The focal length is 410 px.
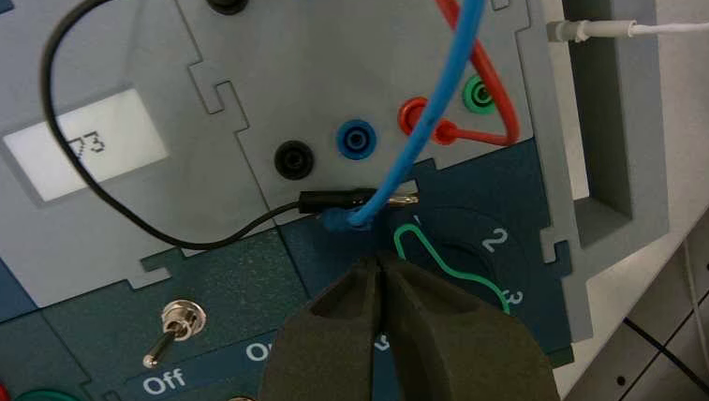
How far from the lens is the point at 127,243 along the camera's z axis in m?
0.15

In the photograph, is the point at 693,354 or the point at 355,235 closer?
the point at 355,235

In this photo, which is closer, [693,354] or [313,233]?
[313,233]

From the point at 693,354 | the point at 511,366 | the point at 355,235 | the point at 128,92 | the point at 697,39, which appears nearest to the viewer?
the point at 511,366

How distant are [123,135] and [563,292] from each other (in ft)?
0.60

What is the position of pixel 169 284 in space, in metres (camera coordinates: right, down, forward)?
(-0.072, 0.033, 0.157)

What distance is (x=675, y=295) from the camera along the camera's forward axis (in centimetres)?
39.1

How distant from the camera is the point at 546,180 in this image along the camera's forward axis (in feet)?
0.51

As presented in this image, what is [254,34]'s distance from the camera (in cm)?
12.9

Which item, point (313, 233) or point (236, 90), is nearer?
point (236, 90)

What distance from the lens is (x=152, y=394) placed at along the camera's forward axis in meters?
0.17

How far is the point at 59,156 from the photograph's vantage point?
0.451ft

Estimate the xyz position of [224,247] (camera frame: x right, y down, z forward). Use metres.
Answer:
(-0.049, 0.018, 0.153)

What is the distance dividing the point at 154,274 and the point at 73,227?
0.03 metres

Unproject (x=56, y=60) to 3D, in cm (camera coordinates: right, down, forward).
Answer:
(-9.5, -4.5, 12.8)

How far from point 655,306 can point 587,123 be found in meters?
0.33

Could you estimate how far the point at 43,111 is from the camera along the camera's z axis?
0.13m

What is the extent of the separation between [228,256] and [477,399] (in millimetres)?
111

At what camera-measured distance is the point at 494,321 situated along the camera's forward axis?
0.08 m

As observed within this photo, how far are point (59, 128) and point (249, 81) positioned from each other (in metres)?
0.07

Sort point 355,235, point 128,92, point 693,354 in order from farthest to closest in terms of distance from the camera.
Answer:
point 693,354, point 355,235, point 128,92

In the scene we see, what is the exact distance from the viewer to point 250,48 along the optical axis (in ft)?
0.43

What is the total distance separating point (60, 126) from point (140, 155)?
0.03m
